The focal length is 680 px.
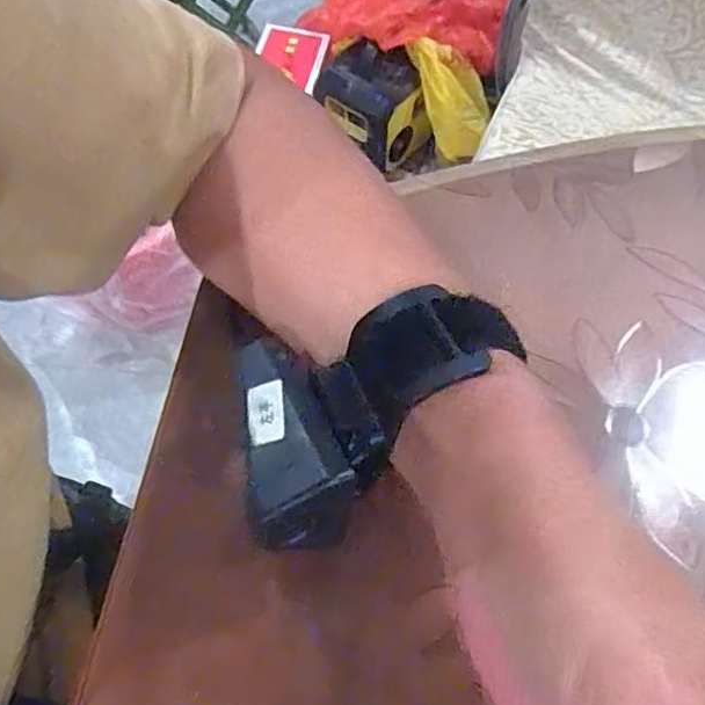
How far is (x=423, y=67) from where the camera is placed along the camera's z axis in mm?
1066

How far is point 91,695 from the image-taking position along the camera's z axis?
0.229 metres

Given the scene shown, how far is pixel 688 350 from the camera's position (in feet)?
0.975

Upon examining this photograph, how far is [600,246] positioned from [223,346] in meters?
0.185

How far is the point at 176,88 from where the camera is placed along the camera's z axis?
24.6 cm

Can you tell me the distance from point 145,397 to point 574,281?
0.968m

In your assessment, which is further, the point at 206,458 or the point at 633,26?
the point at 633,26

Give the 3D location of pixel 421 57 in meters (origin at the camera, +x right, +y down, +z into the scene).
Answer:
(0.111, -0.477, 1.061)

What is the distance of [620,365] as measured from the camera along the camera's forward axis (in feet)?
0.961

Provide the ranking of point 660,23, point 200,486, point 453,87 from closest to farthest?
1. point 200,486
2. point 660,23
3. point 453,87

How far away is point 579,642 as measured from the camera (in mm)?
147

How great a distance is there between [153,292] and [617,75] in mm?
702

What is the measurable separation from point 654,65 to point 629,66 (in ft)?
0.102

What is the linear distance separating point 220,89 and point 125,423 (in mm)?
973

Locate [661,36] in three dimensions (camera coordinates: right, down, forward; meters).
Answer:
(0.386, -0.396, 0.817)

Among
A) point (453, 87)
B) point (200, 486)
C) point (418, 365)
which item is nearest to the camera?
point (418, 365)

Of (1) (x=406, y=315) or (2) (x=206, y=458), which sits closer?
(1) (x=406, y=315)

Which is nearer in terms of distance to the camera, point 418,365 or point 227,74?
point 418,365

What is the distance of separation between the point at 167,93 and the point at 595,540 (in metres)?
0.203

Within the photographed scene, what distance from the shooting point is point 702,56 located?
0.833 m

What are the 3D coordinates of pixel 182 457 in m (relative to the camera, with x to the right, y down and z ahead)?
(-0.065, 0.040, 0.264)

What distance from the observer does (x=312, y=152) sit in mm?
265

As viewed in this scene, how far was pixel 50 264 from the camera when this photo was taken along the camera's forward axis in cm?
25.0
